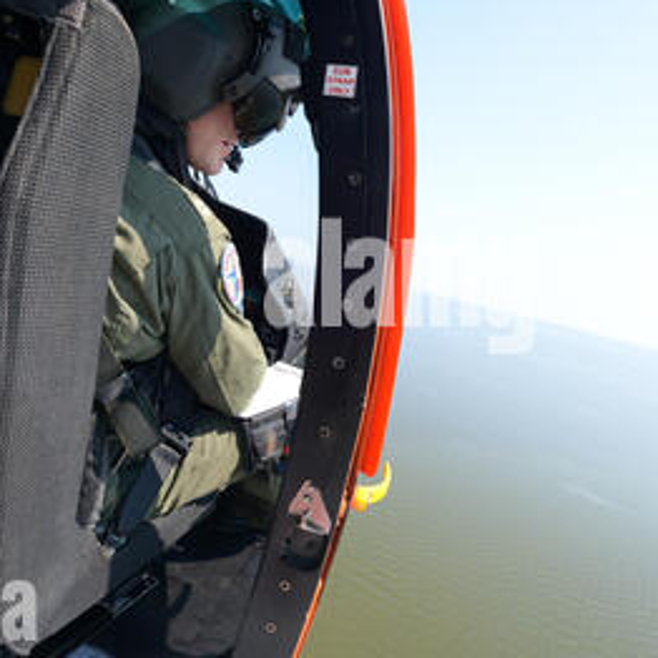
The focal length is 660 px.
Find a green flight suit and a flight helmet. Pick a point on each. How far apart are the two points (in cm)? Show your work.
Green flight suit: at (184, 322), depth ~ 91.3 cm
Flight helmet: at (209, 36), depth ~ 98.2 cm
Offset in the image plane ~ 42.3 cm
Depth offset = 98.2 - 91.3 = 6.9 cm
Total distance = sqrt(offset in the image plane**2 + depth offset**2) = sqrt(42.3**2 + 6.9**2) = 42.9 cm
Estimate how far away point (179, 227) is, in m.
0.88
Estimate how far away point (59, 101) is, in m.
0.61
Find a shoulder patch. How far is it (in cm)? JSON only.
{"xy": [232, 277], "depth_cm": 96.3}
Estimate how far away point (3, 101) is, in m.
0.65
